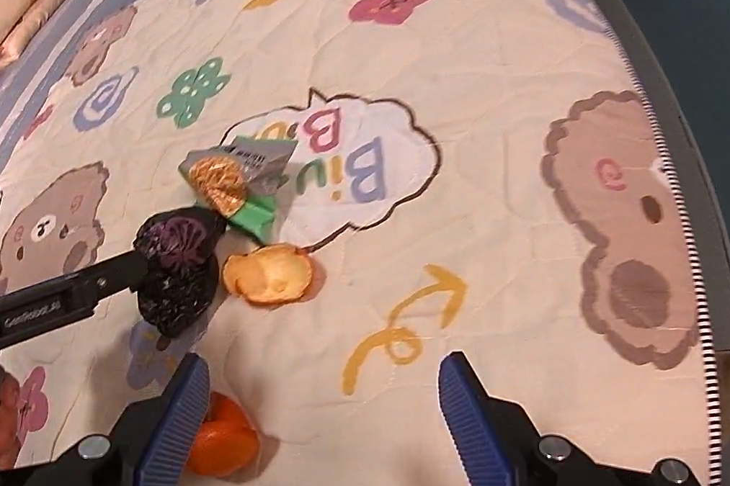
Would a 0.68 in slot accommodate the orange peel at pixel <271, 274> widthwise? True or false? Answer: false
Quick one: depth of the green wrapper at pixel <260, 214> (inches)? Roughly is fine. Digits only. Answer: 12
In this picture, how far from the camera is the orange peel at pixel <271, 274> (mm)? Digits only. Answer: 277
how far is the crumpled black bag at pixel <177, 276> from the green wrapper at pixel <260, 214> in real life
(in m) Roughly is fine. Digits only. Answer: 0.07
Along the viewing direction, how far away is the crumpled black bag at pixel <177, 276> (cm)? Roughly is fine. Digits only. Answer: 28
